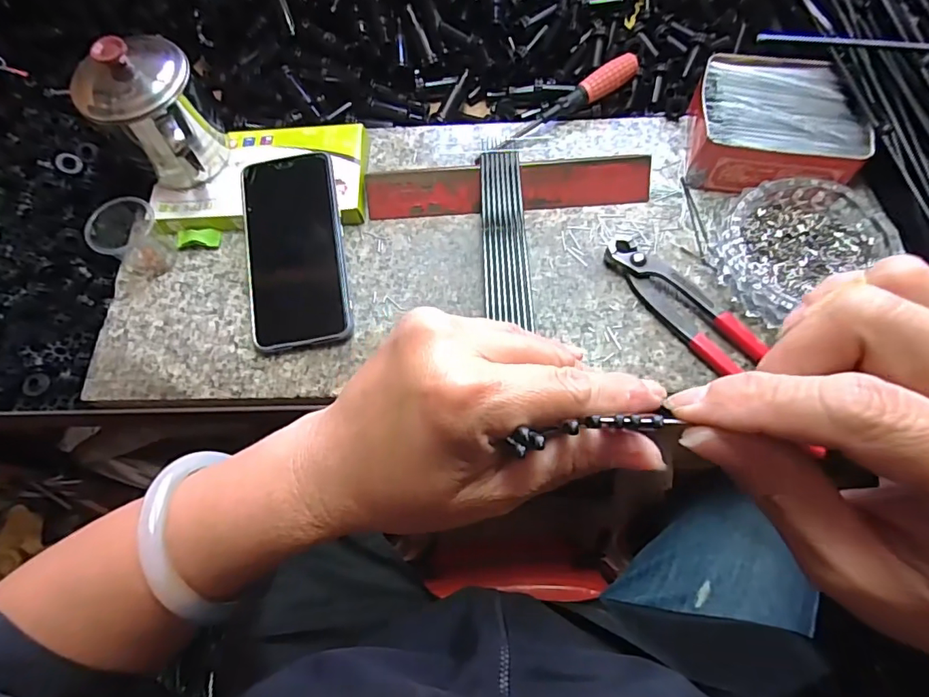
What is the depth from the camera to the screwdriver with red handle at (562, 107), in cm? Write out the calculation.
Edge pixels: (495, 149), (636, 55)
True span across the view ≈ 14.9 cm
Apparent span = sqrt((636 - 495)^2 + (149 - 55)^2) = 169 px
Focal length ≈ 510 px
Depth = focal length * true span / apparent span = 510 * 14.9 / 169 = 45.0 cm
